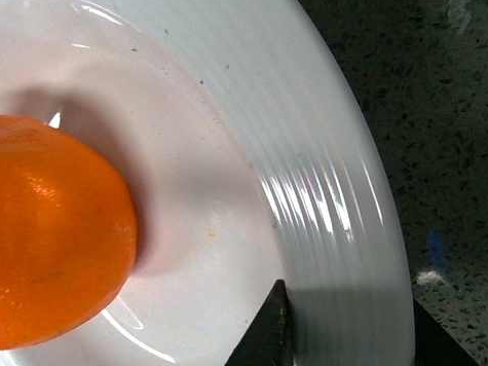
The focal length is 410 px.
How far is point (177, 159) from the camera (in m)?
0.125
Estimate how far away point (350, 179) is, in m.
0.072
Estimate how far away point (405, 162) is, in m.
0.115
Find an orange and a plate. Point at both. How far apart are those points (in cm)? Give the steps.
Orange: at (51, 223), depth ≈ 10.8 cm
Plate: at (279, 193), depth ≈ 8.0 cm
Difference in the image plane ≈ 6.2 cm
Depth difference = 10.8 − 8.0 = 2.8 cm
Total distance = √(difference in the image plane² + depth difference²) = √(6.2² + 2.8²) = 6.8 cm
